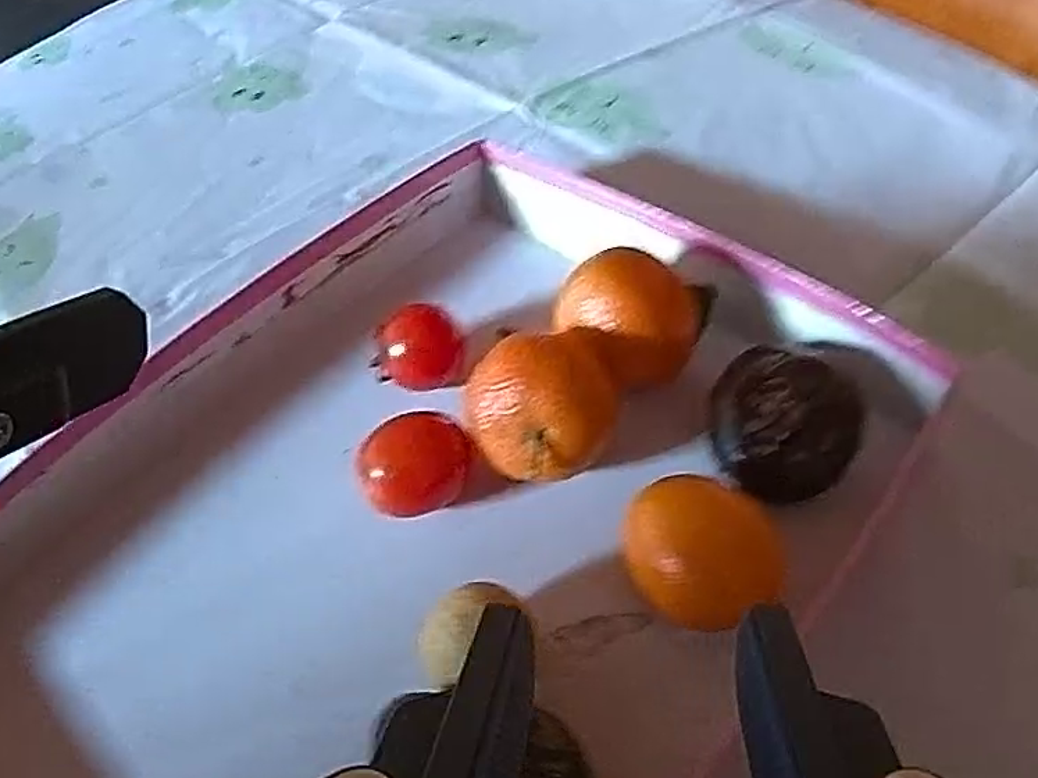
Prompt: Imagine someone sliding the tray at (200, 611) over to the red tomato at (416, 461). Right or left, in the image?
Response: right

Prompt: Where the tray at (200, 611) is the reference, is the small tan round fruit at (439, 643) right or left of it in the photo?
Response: right

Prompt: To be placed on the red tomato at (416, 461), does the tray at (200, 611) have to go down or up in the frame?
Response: up

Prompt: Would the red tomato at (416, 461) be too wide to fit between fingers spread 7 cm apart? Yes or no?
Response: no

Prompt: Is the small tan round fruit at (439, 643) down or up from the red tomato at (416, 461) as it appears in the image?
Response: down

